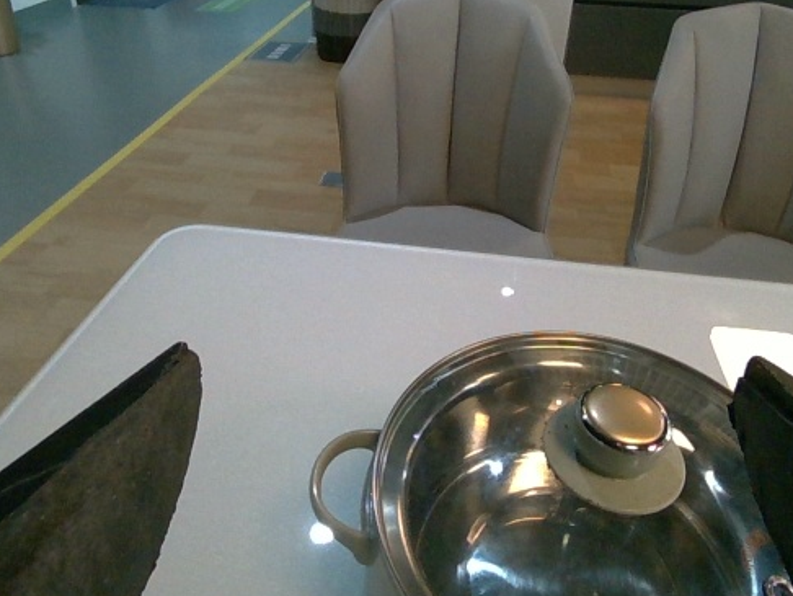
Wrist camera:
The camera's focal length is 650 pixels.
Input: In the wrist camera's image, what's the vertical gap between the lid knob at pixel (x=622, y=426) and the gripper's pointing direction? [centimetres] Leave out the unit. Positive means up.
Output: -16.8
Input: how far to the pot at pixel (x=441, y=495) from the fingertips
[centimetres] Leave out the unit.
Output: 33.7
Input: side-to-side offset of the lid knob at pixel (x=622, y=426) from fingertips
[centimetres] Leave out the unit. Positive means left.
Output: -9.7
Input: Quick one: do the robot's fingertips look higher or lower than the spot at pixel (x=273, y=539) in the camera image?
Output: higher
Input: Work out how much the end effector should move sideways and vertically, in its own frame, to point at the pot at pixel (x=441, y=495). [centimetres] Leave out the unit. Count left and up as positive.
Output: (-1.4, -27.5)
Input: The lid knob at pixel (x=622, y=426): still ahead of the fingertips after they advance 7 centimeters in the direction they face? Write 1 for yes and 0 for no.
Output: 1
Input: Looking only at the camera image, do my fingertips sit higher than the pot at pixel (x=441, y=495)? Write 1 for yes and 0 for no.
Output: 1
